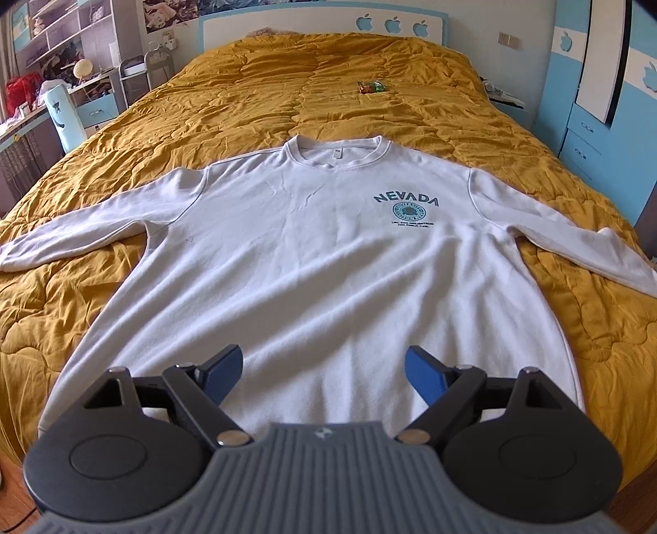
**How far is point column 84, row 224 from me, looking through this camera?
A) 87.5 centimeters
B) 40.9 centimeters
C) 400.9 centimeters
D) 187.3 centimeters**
B

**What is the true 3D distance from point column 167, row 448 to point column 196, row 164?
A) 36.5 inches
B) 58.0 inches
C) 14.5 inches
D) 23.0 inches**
D

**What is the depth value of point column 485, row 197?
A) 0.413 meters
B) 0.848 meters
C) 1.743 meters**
A

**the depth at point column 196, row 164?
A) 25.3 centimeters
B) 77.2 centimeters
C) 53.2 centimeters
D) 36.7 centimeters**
C

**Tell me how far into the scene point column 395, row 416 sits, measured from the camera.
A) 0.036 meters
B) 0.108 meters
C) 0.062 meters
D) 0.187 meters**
D

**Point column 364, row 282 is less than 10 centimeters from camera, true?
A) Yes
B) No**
B

